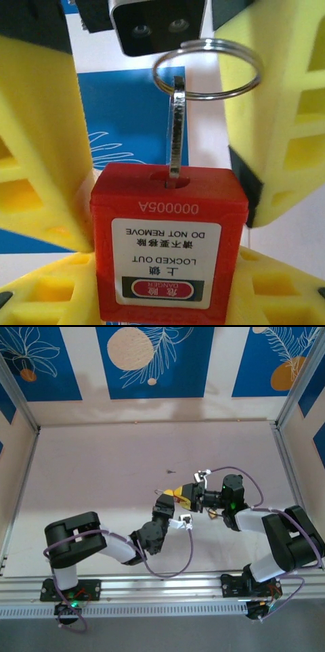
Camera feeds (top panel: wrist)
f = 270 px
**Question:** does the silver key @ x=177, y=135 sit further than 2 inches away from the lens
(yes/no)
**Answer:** Yes.

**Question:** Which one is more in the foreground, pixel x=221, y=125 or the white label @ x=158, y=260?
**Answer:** That's the white label @ x=158, y=260.

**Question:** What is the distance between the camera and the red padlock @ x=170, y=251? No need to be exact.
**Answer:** About 3 inches.

